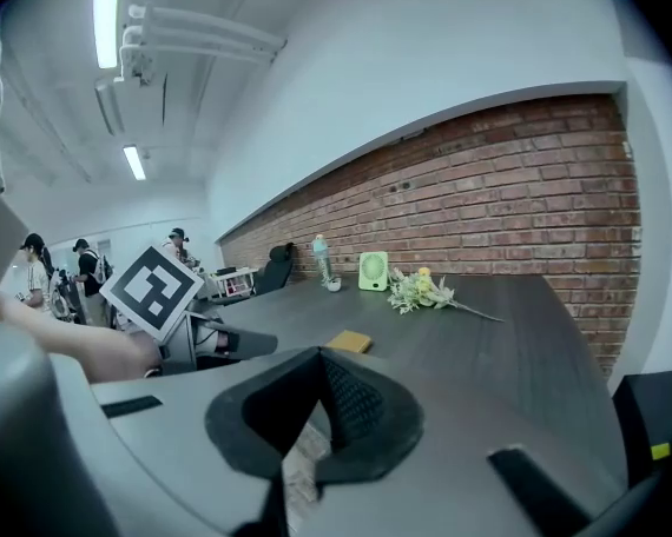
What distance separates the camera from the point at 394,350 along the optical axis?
0.35 meters

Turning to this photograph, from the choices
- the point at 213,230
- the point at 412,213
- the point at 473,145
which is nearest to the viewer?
the point at 473,145

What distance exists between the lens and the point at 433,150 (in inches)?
26.03

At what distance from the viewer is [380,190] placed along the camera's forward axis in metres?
0.90

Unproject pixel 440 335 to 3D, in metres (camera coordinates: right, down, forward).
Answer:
(0.235, 0.150, 0.361)

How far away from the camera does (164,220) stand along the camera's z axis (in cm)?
298.7

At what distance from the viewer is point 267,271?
1619 millimetres

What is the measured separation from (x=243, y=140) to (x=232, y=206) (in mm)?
926

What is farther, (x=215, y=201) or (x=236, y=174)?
(x=215, y=201)

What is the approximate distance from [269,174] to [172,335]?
1597mm

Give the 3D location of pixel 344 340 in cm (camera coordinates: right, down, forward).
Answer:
(2.1, 16.5, 38.9)

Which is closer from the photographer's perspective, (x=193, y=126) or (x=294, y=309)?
(x=294, y=309)

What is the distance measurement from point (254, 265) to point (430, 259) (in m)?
2.31

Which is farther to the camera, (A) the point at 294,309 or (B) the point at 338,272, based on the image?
(B) the point at 338,272

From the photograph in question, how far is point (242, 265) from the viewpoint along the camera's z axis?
2860 mm

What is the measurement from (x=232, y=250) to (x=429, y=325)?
3.55 metres

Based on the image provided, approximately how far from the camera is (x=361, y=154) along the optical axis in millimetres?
856

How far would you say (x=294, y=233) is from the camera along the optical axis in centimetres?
153.4

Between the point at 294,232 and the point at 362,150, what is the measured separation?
0.93 m

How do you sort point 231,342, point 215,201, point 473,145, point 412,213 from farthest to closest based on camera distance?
point 215,201
point 412,213
point 473,145
point 231,342

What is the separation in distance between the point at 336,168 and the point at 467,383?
118.5 cm

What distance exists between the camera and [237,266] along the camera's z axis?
3098 millimetres

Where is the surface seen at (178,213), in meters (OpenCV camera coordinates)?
(-3.678, -1.273, 3.192)
